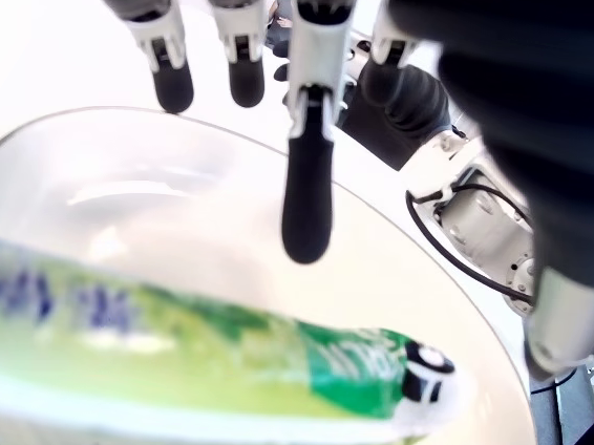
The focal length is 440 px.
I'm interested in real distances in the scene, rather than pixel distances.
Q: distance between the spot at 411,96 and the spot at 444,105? 2.2 cm.
